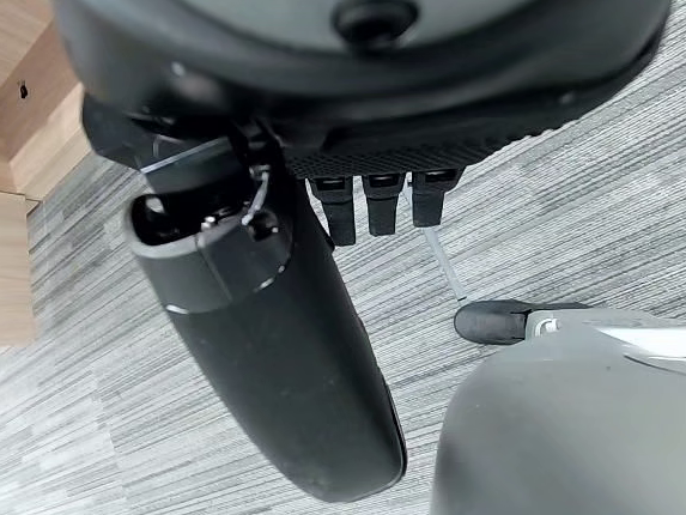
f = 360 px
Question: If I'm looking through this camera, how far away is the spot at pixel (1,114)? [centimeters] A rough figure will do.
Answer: Maybe 99 centimeters.

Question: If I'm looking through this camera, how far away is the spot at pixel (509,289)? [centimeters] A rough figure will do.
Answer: Maybe 59 centimeters.

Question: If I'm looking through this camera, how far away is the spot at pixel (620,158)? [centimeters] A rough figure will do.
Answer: Maybe 54 centimeters.

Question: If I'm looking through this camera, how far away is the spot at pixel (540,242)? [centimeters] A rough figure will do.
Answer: Maybe 58 centimeters.

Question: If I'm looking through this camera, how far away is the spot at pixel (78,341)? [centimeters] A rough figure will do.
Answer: Maybe 104 centimeters.

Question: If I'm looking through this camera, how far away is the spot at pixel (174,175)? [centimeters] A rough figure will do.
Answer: Maybe 6 centimeters.

